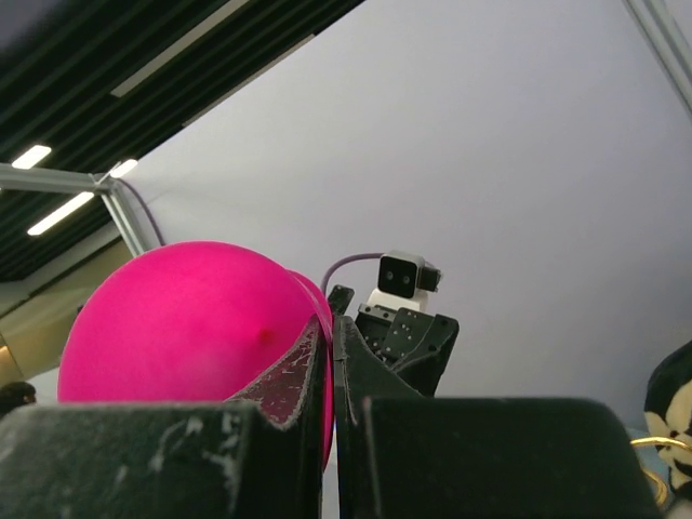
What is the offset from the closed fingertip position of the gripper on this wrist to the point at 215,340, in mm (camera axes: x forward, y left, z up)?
(2, 43, -7)

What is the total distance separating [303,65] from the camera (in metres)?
0.811

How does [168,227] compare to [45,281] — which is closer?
[168,227]

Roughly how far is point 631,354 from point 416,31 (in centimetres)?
68.3

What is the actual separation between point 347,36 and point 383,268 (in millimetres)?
555

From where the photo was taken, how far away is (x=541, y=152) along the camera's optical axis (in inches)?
28.66

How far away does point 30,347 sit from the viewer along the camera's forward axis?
169.73 inches

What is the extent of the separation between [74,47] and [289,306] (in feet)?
7.932

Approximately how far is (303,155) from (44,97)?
6.888ft

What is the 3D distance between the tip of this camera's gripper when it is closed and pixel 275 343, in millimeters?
25

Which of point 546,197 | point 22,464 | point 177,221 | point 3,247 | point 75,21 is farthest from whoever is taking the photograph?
point 3,247

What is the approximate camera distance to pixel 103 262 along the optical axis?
4.007 metres

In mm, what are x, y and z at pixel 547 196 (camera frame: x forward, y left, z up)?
(733, -351, 116)

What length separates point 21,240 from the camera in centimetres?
351.5

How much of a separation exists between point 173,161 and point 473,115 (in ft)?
2.008

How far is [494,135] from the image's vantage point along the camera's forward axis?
0.743m

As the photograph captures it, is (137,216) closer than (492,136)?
No

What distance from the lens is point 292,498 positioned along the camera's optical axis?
0.052 meters

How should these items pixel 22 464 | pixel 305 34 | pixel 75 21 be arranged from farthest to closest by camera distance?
pixel 305 34
pixel 75 21
pixel 22 464

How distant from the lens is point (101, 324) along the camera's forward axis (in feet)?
0.473

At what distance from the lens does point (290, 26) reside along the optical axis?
269.3 cm

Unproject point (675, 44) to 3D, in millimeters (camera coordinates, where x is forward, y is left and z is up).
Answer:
(650, -510, 338)

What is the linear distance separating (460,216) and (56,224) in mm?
3902

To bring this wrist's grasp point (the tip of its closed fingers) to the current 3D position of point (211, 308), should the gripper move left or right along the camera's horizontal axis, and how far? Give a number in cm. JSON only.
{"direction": "left", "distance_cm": 4.5}

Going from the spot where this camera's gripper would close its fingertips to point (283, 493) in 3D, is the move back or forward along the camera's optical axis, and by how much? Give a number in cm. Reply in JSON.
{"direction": "back", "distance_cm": 10.3}

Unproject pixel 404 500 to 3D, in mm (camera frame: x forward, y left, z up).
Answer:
(30, -4, -17)
